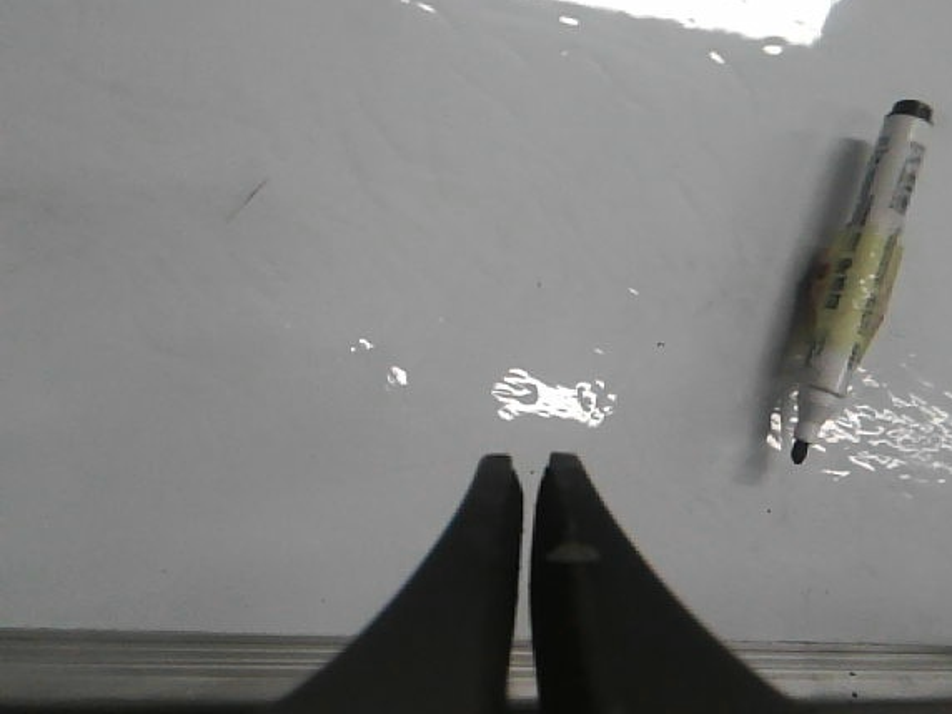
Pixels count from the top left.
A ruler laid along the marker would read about 12.8cm.
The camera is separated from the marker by 26.9cm.
